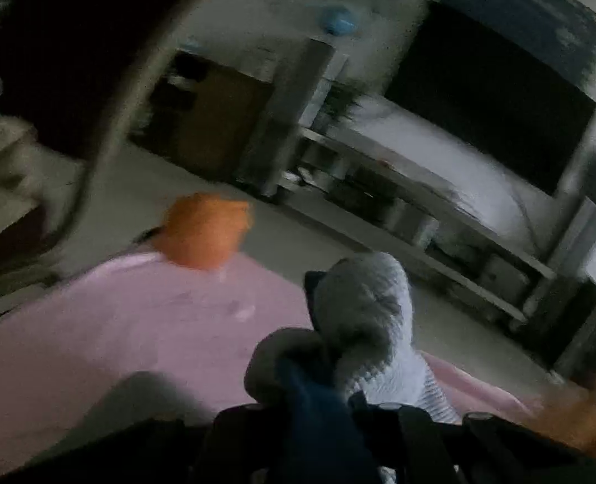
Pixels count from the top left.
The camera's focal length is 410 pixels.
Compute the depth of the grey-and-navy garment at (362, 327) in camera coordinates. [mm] 118
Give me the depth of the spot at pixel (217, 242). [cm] 47
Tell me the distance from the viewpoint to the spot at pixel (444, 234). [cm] 231
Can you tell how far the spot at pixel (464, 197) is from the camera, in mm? 2239
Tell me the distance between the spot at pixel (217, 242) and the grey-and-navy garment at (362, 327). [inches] 15
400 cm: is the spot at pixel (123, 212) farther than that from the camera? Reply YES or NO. NO
